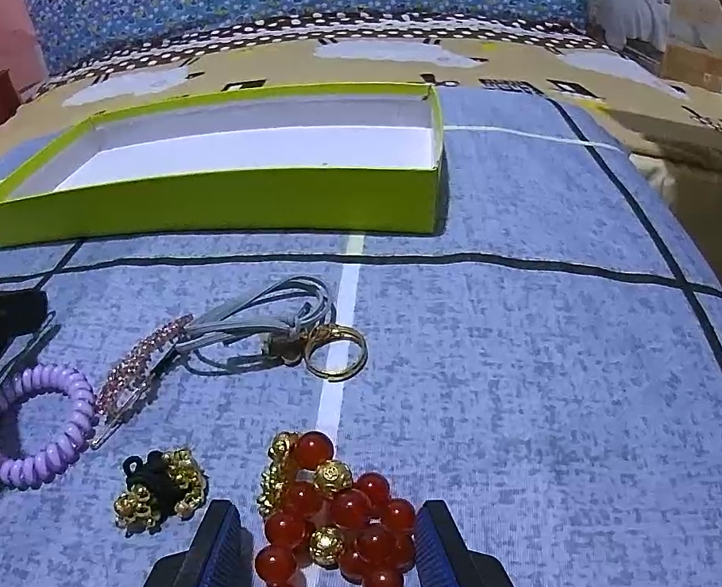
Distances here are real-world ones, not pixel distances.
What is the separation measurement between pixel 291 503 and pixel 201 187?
16.3 cm

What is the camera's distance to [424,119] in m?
0.331

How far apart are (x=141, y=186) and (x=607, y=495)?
233 millimetres

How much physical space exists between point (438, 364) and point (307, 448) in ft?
0.205

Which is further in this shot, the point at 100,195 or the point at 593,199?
the point at 593,199

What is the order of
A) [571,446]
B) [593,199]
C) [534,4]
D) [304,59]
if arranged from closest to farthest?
[571,446] → [593,199] → [304,59] → [534,4]

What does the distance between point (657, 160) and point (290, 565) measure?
60.8 centimetres

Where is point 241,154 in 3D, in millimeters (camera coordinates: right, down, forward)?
(-77, -95, 312)

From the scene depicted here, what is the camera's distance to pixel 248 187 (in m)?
0.219

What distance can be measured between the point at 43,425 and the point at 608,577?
19.0 cm

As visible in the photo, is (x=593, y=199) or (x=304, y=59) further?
(x=304, y=59)

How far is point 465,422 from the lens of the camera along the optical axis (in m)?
0.143

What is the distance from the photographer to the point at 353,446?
13.7cm

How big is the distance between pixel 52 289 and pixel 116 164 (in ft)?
0.530

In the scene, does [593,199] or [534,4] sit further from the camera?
[534,4]

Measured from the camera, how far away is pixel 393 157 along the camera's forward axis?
294 millimetres

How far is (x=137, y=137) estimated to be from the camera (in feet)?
1.177

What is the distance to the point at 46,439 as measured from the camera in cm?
14.0

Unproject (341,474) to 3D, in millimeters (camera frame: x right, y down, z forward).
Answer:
(-4, 42, 110)

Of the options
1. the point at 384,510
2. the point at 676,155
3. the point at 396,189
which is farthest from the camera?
the point at 676,155

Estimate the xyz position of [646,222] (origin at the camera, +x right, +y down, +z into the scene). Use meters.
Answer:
(0.158, -0.046, 0.238)

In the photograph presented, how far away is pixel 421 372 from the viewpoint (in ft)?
0.521

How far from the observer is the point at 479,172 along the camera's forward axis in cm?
27.6
